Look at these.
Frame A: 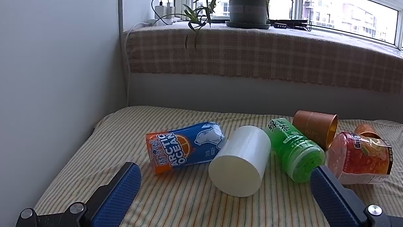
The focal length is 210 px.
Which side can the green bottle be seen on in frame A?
Right.
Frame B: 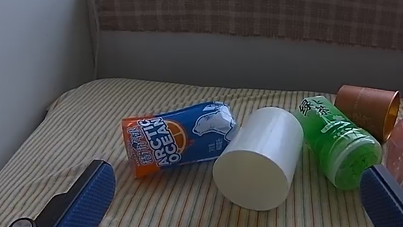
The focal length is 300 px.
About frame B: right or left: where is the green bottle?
Right.
